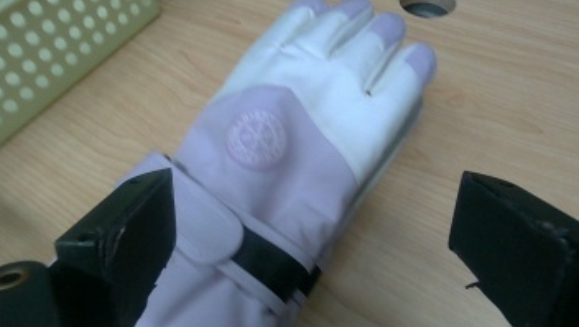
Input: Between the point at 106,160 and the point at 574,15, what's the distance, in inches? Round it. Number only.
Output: 16
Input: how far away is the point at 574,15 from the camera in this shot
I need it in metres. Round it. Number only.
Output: 0.31
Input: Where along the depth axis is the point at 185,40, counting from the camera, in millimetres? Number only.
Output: 330
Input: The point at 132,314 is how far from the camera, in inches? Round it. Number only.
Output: 3
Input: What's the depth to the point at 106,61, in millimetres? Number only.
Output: 320
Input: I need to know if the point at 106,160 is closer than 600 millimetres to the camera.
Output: yes
